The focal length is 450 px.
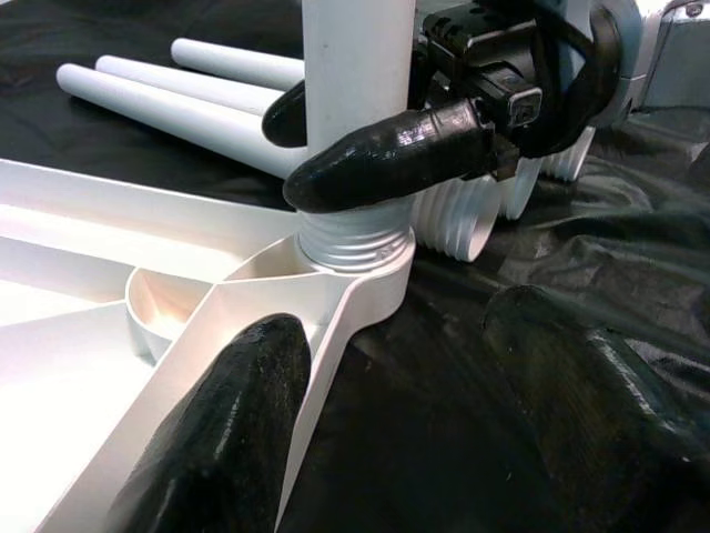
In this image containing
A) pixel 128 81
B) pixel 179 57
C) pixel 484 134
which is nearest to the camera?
pixel 484 134

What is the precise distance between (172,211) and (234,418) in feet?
0.562

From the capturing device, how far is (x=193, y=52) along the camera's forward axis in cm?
37.0

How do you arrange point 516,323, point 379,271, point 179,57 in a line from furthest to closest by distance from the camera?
point 179,57, point 379,271, point 516,323

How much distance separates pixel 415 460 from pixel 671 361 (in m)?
0.118

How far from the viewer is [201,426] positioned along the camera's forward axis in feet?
0.199

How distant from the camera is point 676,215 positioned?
0.833 ft

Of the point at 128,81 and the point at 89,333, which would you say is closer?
the point at 89,333

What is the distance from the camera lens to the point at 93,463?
11.4cm

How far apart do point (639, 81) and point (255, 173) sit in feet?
0.632

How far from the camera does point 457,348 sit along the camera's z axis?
0.186m

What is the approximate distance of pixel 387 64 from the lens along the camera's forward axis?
0.139m

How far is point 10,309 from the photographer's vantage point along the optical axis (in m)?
0.182

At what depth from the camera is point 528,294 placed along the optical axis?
0.303ft

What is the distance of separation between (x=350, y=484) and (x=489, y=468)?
48 millimetres

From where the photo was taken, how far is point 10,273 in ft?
0.620

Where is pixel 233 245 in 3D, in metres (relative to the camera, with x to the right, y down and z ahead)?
(-0.060, -0.010, 0.212)

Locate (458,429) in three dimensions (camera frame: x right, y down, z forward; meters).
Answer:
(0.036, 0.059, 0.162)

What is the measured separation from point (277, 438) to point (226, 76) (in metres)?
0.356

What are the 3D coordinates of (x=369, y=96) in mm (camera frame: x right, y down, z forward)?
(3, -55, 142)

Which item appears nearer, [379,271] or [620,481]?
[620,481]

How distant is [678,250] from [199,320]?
237 millimetres

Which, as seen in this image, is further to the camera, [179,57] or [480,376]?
[179,57]
